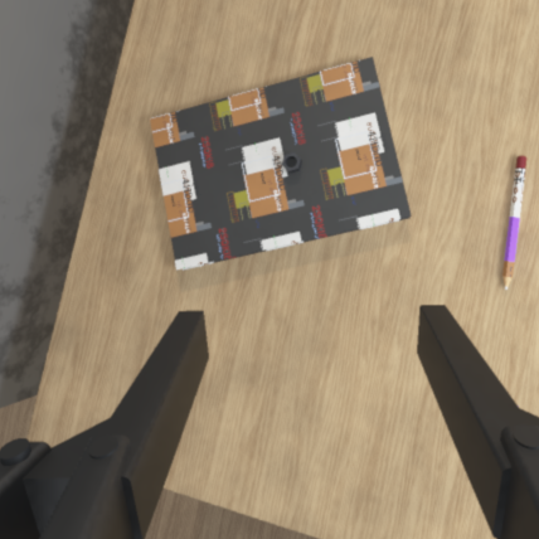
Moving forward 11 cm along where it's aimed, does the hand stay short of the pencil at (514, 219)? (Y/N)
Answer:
Y.
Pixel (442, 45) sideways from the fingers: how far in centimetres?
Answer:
Right by 12.7 cm.
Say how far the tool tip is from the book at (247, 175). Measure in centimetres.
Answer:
30.9 cm.
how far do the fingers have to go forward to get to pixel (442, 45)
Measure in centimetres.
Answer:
34.1 cm.
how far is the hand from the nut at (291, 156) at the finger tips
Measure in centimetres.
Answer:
29.9 cm.
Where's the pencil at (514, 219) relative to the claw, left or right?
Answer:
Right.
